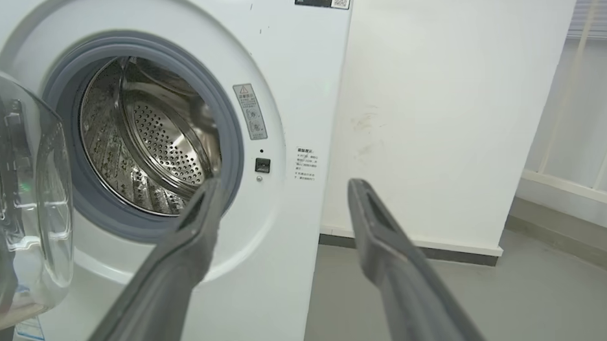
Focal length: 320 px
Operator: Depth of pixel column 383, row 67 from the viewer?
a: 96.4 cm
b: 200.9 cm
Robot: a: 96.4 cm
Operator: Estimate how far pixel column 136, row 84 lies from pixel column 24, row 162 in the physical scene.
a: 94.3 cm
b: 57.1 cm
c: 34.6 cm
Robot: b: 57.1 cm
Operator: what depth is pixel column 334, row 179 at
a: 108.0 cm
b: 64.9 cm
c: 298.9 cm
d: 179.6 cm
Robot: a: 108.0 cm
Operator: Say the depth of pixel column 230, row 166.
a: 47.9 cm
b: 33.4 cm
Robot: a: 47.9 cm
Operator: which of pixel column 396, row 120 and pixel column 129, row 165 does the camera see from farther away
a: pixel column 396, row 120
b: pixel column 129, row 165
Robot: a: pixel column 396, row 120
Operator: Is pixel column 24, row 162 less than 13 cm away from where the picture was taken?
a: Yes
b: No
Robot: b: No
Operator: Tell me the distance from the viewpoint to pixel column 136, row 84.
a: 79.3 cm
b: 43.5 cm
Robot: a: 79.3 cm
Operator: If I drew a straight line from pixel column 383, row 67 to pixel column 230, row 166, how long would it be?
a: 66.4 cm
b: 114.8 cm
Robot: a: 66.4 cm
